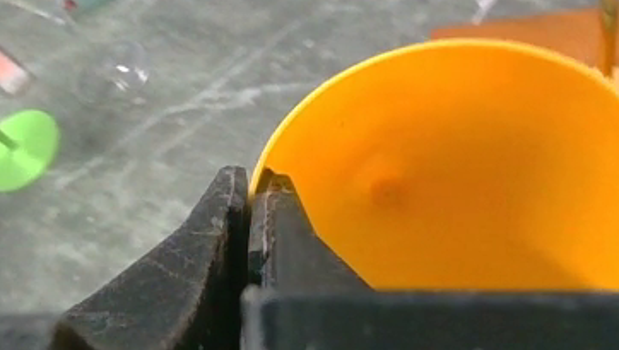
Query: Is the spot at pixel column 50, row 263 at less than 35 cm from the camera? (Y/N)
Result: N
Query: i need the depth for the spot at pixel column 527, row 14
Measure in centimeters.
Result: 52.0 cm, roughly.
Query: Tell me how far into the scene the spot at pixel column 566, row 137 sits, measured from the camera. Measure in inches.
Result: About 6.0 in.
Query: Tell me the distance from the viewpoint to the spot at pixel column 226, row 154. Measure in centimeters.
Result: Looks like 54.1 cm.
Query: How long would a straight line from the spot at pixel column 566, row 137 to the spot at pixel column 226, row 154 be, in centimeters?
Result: roughly 40.5 cm
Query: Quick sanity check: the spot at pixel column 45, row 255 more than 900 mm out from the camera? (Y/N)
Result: N
